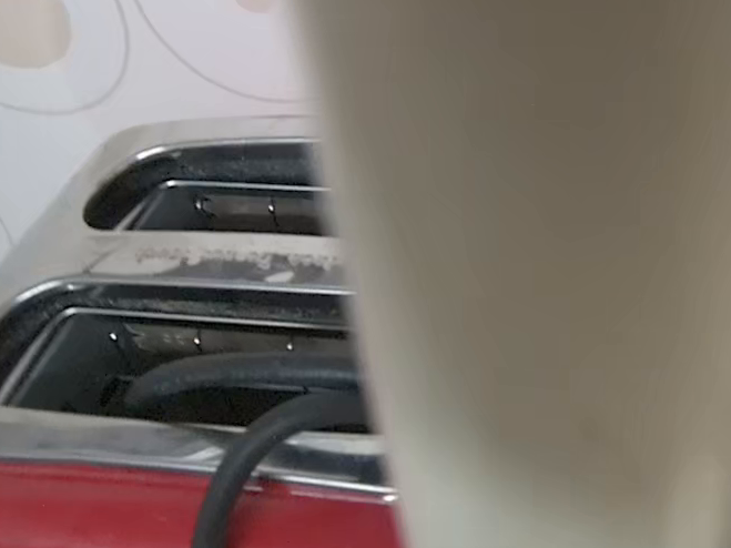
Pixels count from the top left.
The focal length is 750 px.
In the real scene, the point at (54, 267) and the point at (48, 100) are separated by 7in, point to point.
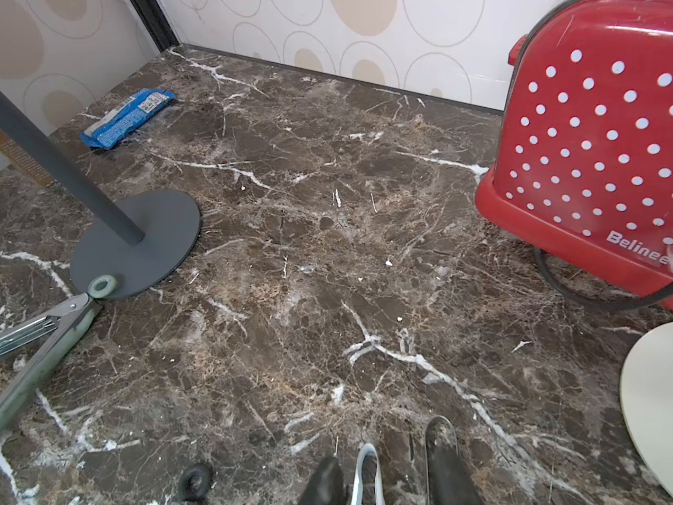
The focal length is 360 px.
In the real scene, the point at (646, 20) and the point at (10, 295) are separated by 23in, point to point.
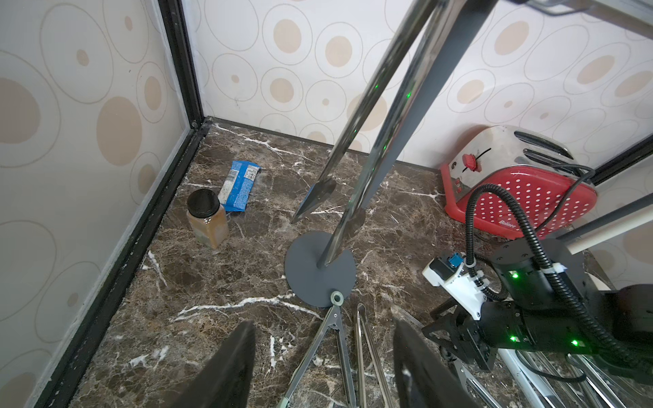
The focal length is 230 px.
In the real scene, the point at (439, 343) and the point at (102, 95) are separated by 25in, point to point.
